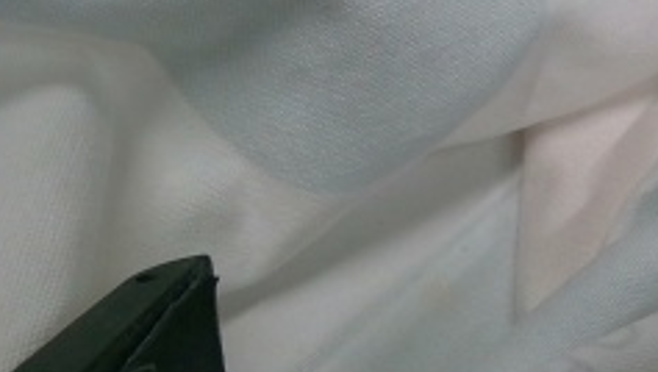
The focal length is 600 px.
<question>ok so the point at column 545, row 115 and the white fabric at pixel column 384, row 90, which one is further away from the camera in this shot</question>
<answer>The point at column 545, row 115 is further.</answer>
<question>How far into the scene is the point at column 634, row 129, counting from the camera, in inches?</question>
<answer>6.4in or so.</answer>
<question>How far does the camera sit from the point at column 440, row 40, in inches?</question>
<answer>Close to 5.4in.</answer>
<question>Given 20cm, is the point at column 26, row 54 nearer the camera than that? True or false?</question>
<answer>true</answer>
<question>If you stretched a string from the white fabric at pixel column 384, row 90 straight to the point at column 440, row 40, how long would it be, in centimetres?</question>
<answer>Around 1.7cm, point to point.</answer>
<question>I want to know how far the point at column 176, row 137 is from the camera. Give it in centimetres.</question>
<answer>Roughly 15.1cm from the viewpoint.</answer>
